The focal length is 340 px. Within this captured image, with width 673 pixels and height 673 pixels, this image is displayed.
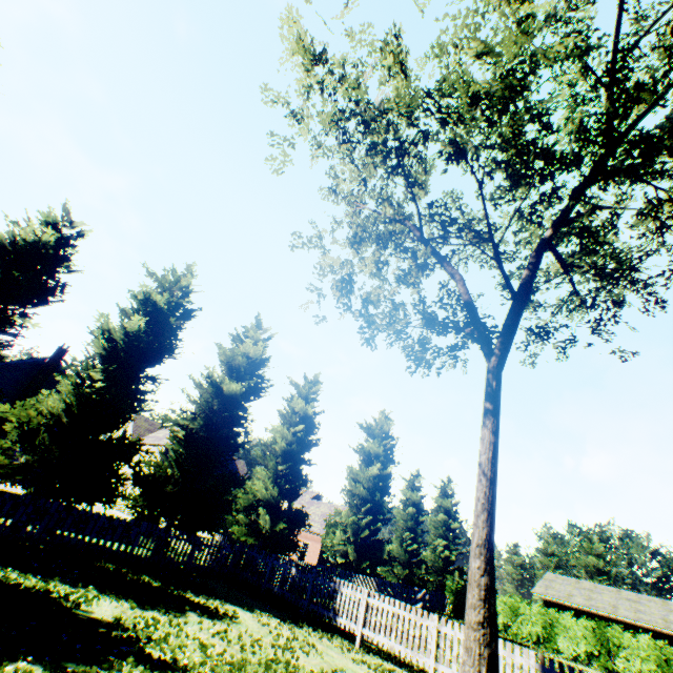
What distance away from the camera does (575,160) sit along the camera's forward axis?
1027cm

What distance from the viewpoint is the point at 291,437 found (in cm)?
2158

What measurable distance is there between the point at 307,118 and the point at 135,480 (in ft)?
55.3

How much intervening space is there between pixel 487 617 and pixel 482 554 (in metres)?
1.21

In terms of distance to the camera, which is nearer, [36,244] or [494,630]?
[494,630]

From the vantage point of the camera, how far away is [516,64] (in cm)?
1148

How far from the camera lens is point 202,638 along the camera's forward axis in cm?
709

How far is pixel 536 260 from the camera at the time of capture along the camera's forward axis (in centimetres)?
1170

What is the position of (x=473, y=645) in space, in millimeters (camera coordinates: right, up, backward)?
(3019, -6789, -7402)

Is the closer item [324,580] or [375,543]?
[324,580]

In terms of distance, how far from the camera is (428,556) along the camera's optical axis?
35312 mm

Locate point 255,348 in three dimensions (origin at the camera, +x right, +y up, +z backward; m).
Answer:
(-4.43, -0.66, -18.28)

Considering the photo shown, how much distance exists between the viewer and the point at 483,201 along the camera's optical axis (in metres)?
10.8

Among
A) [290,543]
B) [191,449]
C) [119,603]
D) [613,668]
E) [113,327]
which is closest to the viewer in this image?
[119,603]

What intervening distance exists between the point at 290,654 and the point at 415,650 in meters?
4.07

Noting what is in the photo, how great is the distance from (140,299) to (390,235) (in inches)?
457

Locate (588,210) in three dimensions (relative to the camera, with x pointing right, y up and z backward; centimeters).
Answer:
(950, 474, -1270)

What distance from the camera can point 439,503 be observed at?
3744 centimetres

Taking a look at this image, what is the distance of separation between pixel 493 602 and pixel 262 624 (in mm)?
6152

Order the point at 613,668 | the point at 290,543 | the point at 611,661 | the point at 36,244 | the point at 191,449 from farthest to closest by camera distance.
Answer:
the point at 611,661
the point at 613,668
the point at 290,543
the point at 191,449
the point at 36,244

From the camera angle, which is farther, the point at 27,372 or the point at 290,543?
the point at 27,372

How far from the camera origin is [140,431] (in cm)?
4703

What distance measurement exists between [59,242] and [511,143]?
18.0m
